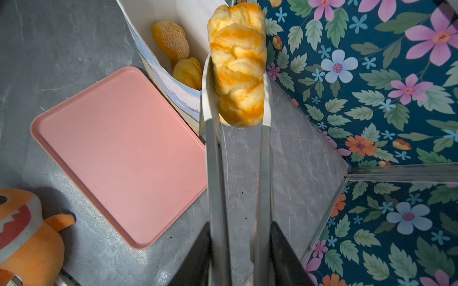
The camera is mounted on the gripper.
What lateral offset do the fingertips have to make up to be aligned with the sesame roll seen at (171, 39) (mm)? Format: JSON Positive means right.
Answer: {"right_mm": -143}
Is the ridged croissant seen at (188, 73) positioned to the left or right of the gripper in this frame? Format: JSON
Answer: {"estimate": "left"}
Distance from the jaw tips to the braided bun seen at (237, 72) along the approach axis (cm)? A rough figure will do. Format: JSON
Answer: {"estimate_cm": 9}
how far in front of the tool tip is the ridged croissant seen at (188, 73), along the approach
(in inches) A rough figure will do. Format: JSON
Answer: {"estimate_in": 13}
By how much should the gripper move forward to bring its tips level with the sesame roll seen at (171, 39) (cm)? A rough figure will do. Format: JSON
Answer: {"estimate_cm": 34}
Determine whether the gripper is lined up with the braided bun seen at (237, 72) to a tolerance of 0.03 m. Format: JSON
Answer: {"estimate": false}
